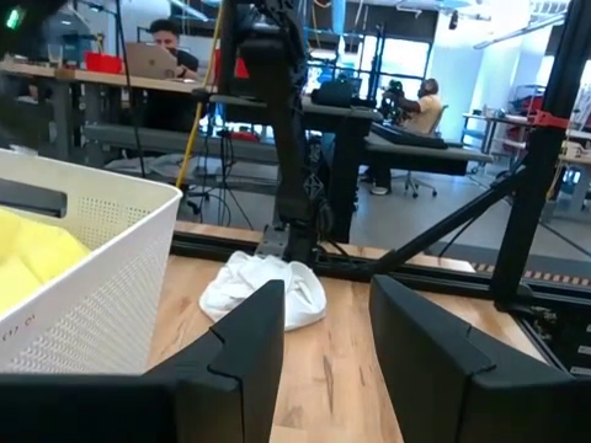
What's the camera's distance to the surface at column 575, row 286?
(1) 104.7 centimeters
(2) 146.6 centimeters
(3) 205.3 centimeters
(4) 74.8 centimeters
(4) 74.8 centimeters
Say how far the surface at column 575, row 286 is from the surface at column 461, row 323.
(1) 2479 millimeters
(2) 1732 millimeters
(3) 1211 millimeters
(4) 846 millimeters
(4) 846 millimeters
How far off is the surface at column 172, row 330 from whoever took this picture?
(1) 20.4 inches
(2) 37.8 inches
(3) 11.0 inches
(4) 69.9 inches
(1) 20.4 inches
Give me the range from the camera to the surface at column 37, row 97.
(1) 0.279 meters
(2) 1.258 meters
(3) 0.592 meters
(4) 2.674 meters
(4) 2.674 meters
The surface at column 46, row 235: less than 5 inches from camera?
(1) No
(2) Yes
(1) No
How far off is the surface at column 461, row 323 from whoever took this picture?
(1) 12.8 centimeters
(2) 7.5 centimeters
(2) 7.5 centimeters
